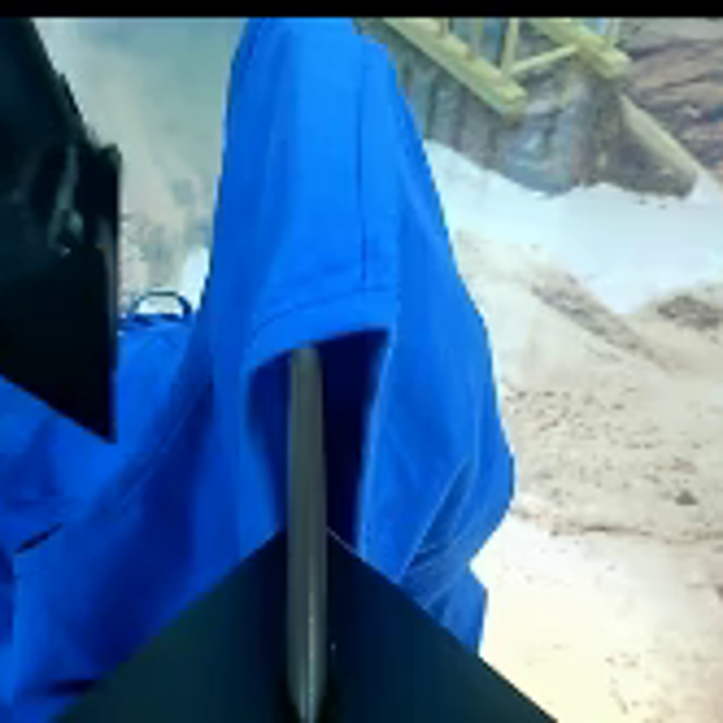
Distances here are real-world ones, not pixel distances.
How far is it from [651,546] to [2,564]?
1.064 feet

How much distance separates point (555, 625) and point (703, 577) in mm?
85

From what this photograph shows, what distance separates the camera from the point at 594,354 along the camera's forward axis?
0.620 meters

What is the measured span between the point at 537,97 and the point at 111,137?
1.098 ft

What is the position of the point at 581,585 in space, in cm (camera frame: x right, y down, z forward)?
(11.0, 11.3, 50.3)

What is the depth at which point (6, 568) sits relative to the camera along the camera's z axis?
1.477ft

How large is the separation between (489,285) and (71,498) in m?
0.317

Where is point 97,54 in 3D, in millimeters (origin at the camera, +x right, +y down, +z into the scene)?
(-218, -253, 836)

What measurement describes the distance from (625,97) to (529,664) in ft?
1.679

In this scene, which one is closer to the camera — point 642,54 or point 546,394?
point 546,394

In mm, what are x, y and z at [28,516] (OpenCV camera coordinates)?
(-156, 72, 457)

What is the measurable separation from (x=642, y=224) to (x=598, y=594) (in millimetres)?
307

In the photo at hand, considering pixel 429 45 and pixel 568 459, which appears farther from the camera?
pixel 429 45

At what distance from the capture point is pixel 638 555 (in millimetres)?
519

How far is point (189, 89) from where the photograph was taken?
80.3 centimetres

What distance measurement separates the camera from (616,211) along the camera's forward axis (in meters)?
0.720

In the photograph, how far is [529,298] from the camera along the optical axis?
65.3 cm

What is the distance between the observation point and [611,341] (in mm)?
629

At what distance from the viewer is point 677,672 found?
472mm

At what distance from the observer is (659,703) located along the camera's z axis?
0.460m

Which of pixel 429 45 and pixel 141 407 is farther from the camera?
pixel 429 45
